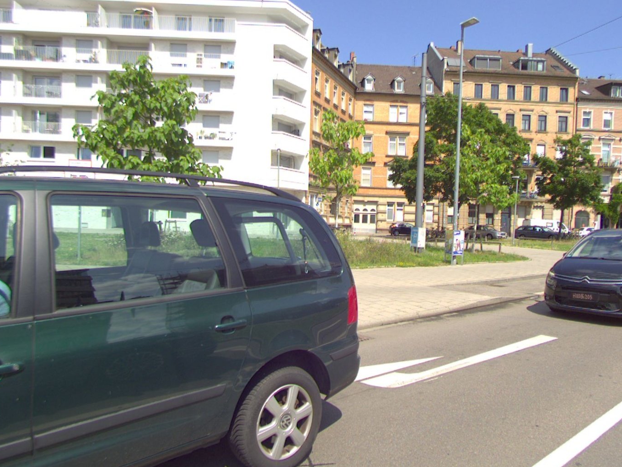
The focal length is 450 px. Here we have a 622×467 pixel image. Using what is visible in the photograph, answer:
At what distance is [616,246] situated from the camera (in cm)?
952

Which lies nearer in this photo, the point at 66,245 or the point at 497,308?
the point at 66,245

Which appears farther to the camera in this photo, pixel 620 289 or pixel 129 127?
pixel 129 127

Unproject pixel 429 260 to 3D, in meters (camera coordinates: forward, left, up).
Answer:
(15.88, -4.11, -0.91)

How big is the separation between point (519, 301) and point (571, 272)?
75.7 inches

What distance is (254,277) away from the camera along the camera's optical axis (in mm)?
4208

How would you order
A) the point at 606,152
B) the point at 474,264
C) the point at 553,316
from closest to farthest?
the point at 553,316 → the point at 474,264 → the point at 606,152

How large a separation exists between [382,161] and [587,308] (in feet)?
151

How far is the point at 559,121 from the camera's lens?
53.7 m

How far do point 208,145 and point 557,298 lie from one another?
106 ft

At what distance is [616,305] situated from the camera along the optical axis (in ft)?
25.1

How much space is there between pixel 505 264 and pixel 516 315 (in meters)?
9.97

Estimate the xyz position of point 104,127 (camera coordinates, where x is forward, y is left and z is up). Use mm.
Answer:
(13154, 6024, 2964)

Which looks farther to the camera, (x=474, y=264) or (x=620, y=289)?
(x=474, y=264)

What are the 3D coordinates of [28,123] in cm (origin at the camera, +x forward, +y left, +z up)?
(3673, 2313, 860)

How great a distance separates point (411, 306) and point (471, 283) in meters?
4.86

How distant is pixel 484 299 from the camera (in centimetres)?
951

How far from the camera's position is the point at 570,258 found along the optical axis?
8.57 meters

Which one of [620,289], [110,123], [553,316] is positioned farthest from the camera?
[110,123]

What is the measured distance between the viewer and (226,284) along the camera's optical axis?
4.17m

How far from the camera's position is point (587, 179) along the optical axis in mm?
35925

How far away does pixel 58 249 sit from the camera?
209 centimetres

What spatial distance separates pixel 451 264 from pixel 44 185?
616 inches
